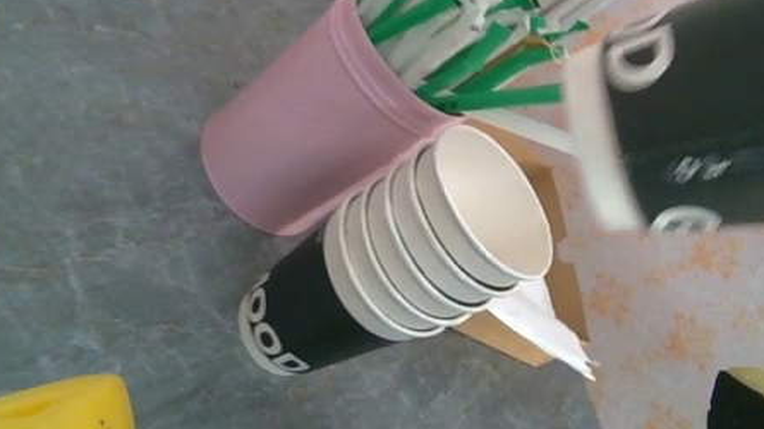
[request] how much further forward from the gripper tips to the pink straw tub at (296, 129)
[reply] 300 mm from the fingertips.
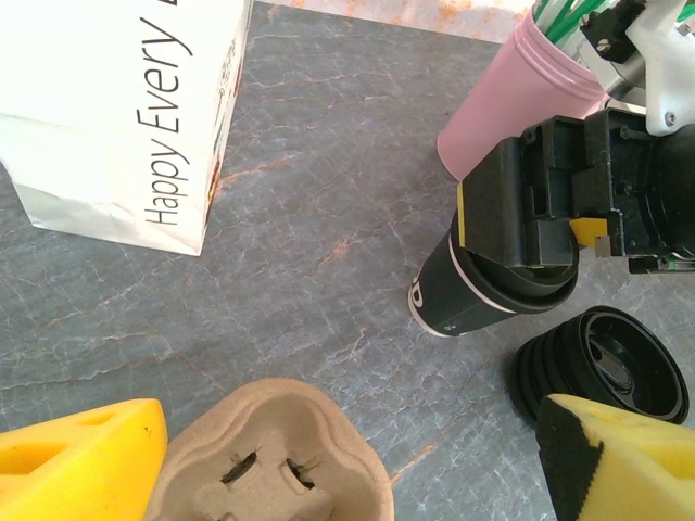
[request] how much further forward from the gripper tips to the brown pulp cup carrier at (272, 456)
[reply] 99 mm from the fingertips.
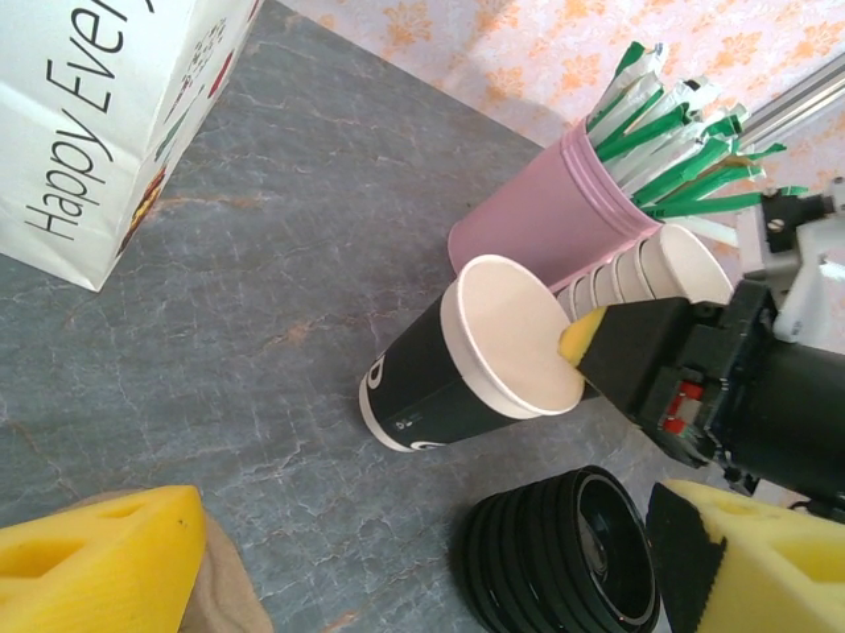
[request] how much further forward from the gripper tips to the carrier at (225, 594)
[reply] 50 mm from the fingertips.
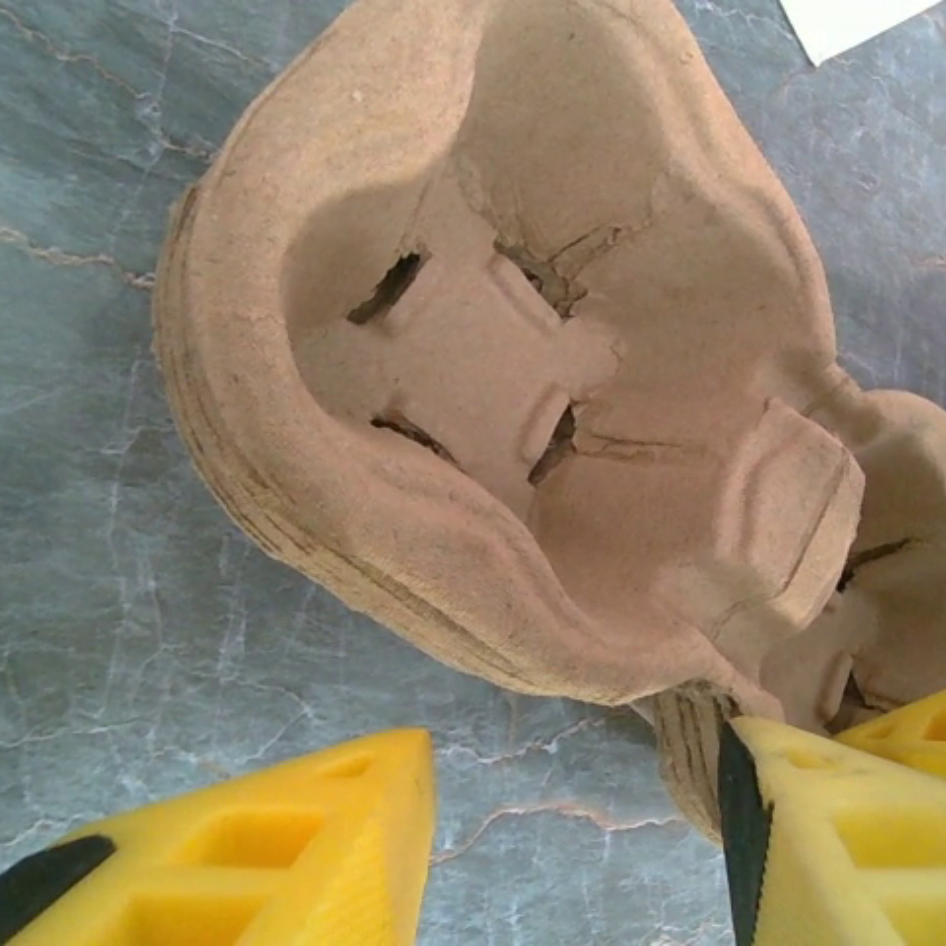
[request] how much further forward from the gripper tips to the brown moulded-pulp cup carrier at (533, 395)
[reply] 80 mm from the fingertips.
